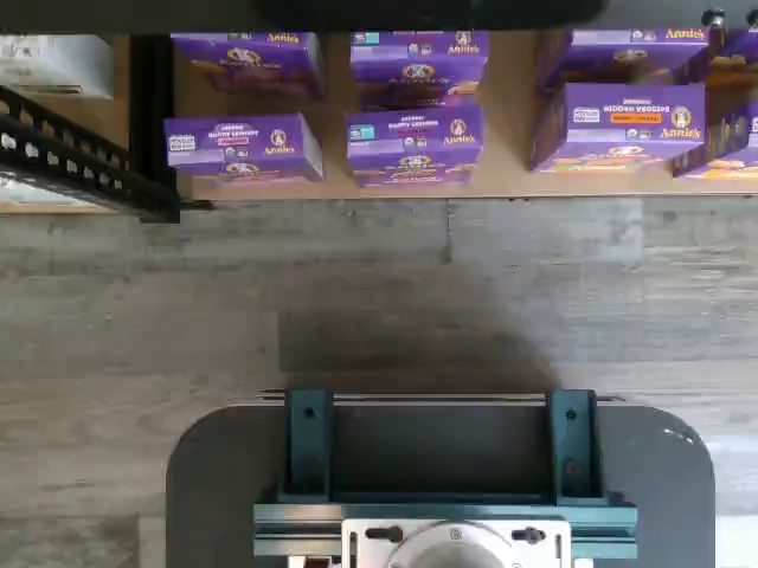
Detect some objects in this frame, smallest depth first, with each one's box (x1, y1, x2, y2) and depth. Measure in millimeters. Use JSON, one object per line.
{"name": "purple Annie's box", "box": [532, 84, 706, 173], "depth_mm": 731}
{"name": "purple Annie's box", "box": [347, 105, 483, 187], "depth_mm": 736}
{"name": "purple Annie's box", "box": [165, 114, 323, 183], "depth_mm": 740}
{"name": "purple Annie's box", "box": [537, 28, 708, 89], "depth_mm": 763}
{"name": "purple Annie's box", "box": [351, 31, 489, 110], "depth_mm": 772}
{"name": "purple Annie's box", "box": [673, 102, 758, 181], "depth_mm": 777}
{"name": "purple Annie's box", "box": [172, 33, 322, 98], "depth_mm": 829}
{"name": "white box", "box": [0, 34, 114, 98], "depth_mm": 838}

